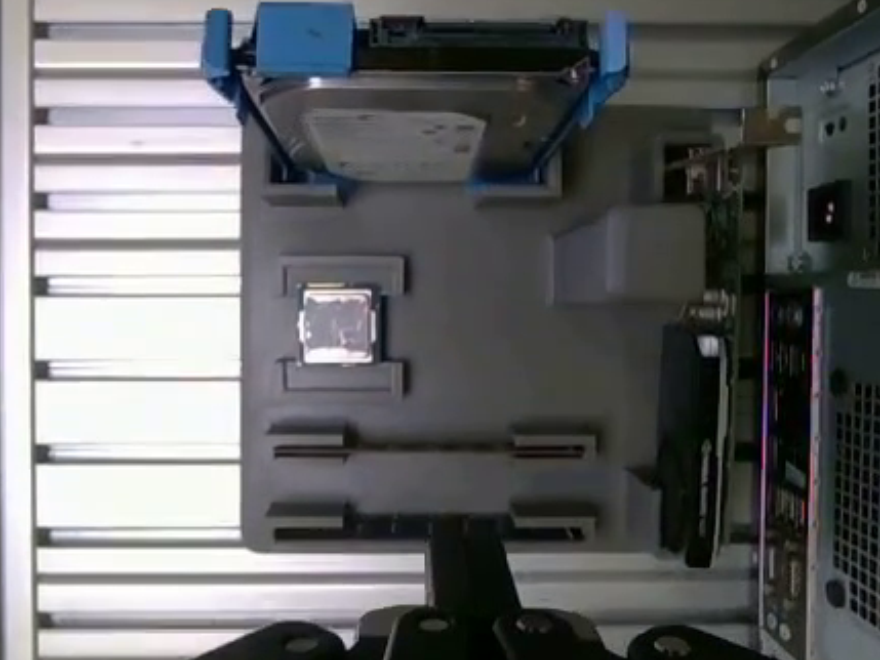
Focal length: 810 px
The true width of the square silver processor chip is 34 millimeters.
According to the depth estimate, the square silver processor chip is 357 millimeters from the camera.
